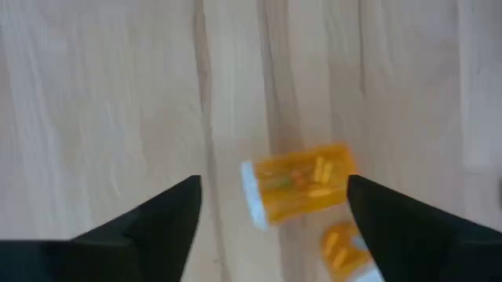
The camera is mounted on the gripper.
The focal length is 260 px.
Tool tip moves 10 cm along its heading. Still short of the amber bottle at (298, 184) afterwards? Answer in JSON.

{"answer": false}

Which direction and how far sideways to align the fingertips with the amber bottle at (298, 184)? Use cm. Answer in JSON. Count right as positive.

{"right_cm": 2.0}

